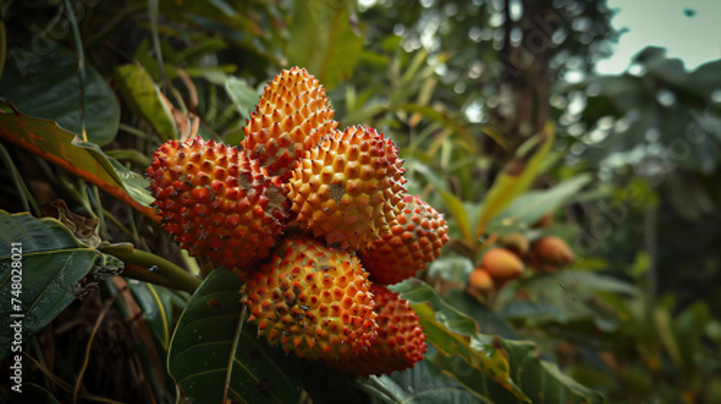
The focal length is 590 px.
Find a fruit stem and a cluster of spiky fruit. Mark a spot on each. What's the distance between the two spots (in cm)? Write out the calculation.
Fruit stem: at (155, 269), depth ≈ 26.2 cm
Cluster of spiky fruit: at (306, 227), depth ≈ 24.3 cm
Gap in the image plane ≈ 7.2 cm
Depth gap = 26.2 - 24.3 = 1.9 cm
Straight-line distance = √(gap in the image plane² + depth gap²) = √(7.2² + 1.9²) = 7.4 cm
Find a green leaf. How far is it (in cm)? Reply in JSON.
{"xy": [516, 176], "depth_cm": 57.6}
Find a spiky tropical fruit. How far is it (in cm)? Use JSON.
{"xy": [217, 201], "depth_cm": 22.6}
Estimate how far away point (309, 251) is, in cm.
23.7
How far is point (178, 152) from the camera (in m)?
0.230
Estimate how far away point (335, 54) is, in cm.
50.2
